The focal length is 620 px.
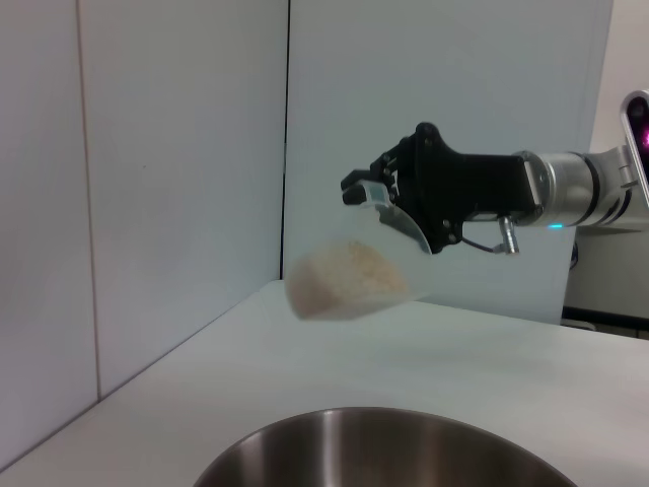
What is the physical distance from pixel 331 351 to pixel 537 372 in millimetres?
224

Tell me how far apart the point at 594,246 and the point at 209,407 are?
2145mm

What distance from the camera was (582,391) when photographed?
63.5 cm

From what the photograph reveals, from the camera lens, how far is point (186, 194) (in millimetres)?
651

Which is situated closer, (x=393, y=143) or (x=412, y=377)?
(x=412, y=377)

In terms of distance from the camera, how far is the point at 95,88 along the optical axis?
0.501 metres

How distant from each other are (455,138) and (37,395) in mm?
568

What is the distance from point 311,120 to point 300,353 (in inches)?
13.51

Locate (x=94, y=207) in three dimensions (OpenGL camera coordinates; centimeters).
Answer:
(-18.6, 3.2, -52.0)

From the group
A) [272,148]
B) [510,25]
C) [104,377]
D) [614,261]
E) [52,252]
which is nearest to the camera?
[52,252]

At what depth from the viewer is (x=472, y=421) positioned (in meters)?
0.568

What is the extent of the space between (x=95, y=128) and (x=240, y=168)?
0.271 m

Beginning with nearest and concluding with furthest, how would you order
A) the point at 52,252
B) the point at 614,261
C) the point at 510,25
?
the point at 52,252, the point at 510,25, the point at 614,261

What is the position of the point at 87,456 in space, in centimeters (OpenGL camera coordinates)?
(-18.2, -16.6, -49.4)

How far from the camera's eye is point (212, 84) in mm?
670

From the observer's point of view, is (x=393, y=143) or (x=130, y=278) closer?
(x=130, y=278)

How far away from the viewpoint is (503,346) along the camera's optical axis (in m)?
0.731

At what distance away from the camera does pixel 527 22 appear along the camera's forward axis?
0.741m

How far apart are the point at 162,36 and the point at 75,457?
0.373 m

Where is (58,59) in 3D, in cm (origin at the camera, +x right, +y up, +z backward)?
(-19.0, 13.7, -45.8)

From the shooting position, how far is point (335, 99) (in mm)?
843

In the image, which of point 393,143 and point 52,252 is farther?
point 393,143

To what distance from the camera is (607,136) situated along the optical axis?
2.495 meters
